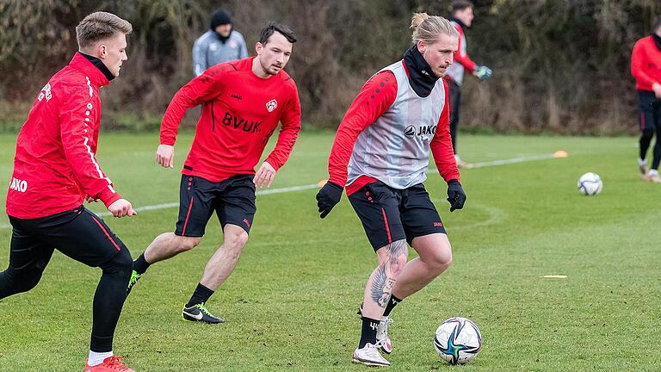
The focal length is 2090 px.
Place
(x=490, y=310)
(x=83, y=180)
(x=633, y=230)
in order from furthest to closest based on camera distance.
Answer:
(x=633, y=230) → (x=490, y=310) → (x=83, y=180)

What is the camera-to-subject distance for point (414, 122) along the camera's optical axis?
1207 cm

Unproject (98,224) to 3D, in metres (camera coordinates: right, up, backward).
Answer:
(-1.20, -0.20, -10.80)

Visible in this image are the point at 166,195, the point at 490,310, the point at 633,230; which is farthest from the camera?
the point at 166,195

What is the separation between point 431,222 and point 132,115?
162ft

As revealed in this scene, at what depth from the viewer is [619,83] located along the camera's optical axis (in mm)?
61656

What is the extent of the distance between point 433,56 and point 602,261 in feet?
21.5

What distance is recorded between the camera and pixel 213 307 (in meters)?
14.5

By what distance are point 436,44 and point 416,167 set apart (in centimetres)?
91

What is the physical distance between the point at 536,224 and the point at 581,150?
22394 mm

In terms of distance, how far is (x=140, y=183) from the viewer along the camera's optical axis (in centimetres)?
3133

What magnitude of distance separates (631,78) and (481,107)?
579 centimetres

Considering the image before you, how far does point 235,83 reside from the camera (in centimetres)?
1444

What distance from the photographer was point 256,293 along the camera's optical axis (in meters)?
15.5

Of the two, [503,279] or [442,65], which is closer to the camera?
[442,65]

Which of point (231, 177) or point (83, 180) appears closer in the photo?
point (83, 180)

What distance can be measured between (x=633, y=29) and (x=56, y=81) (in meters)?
50.7

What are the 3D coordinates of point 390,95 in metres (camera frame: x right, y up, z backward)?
(0.34, 0.51, -11.74)

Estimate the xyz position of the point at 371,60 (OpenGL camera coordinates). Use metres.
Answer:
(1.23, 3.78, -63.22)

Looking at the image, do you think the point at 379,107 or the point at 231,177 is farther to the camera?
the point at 231,177

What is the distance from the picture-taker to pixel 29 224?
10.7 metres

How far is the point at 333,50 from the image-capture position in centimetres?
6262

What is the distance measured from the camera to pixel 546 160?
39.2m
